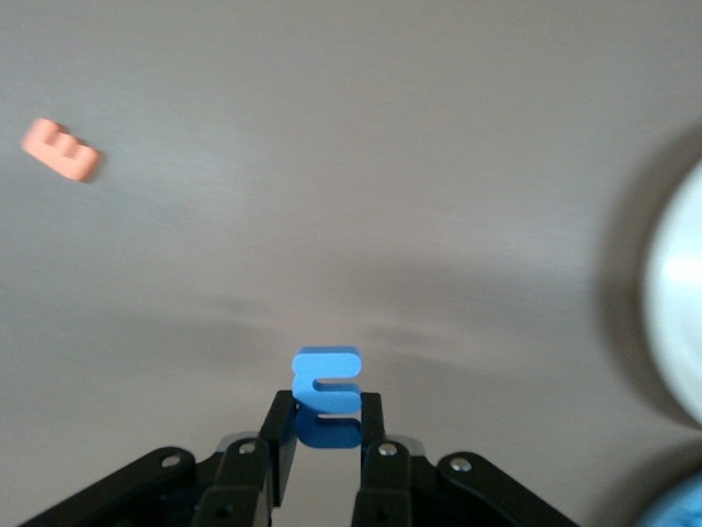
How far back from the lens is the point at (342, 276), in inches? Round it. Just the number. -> 9
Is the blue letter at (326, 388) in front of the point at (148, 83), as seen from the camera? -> Yes
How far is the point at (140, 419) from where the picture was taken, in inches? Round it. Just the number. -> 9
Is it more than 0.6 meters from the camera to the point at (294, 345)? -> No
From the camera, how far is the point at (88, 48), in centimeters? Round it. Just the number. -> 22
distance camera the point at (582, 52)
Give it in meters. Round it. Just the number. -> 0.23
